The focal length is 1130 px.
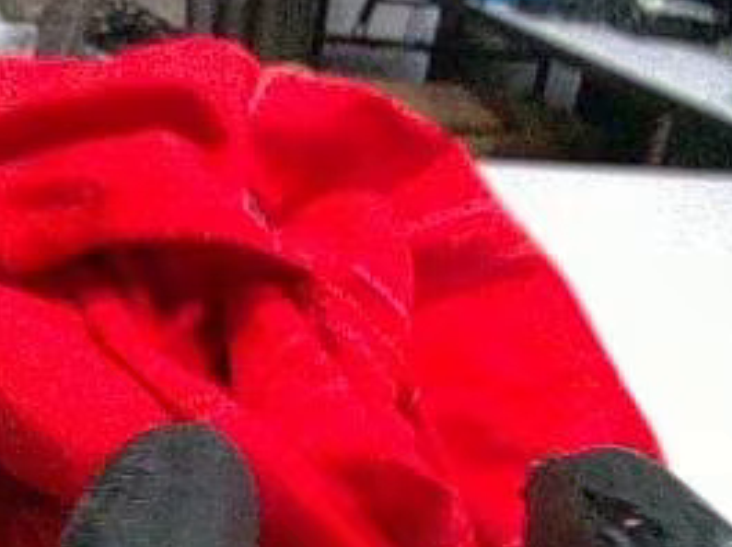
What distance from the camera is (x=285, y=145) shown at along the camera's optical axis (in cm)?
27.7

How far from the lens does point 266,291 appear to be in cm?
20.9

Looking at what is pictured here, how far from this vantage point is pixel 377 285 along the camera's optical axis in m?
0.225

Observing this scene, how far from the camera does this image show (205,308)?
21.0 centimetres

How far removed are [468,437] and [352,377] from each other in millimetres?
53

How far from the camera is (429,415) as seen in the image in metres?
0.241

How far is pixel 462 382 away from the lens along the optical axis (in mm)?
247

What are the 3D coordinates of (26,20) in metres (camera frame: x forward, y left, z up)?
(1.359, 0.412, 0.304)

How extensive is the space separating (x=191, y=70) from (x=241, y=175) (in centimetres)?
3.0

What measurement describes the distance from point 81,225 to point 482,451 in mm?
95

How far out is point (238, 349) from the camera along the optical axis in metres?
0.201

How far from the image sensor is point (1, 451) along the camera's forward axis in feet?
0.575

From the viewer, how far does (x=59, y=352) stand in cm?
19.0

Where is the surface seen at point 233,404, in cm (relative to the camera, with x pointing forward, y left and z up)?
(18.2, 2.2, -2.2)

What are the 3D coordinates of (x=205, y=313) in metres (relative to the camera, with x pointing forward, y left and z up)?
(0.209, 0.030, -0.008)
